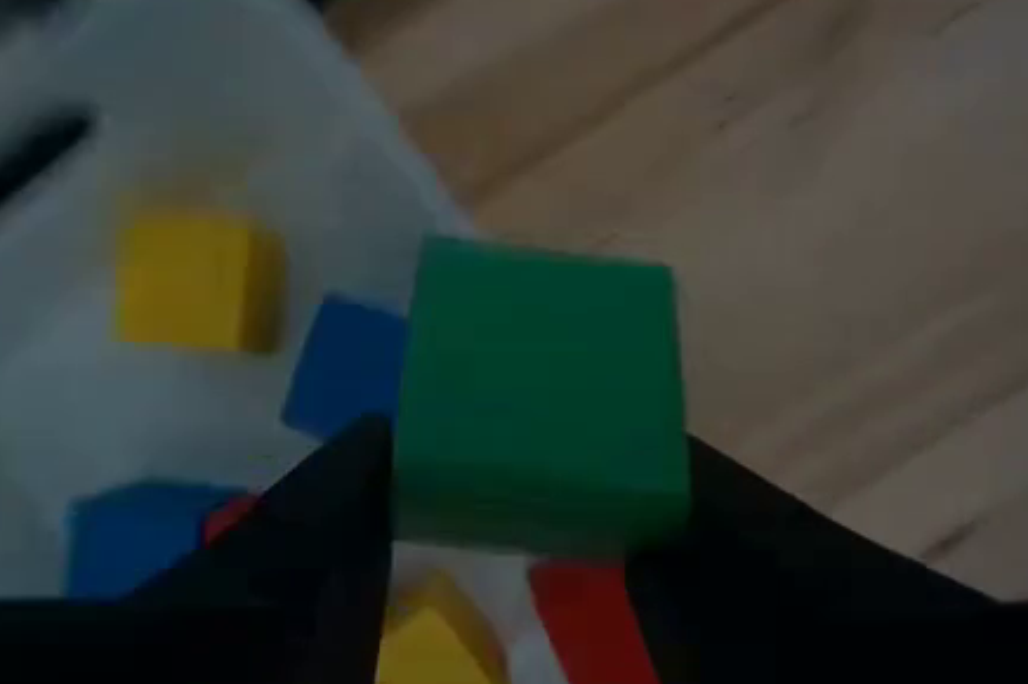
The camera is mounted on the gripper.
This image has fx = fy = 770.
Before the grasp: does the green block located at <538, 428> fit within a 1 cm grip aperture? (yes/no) no
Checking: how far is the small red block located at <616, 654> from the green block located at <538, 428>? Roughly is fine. About 11 cm.
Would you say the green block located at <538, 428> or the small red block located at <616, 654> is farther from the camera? The small red block.
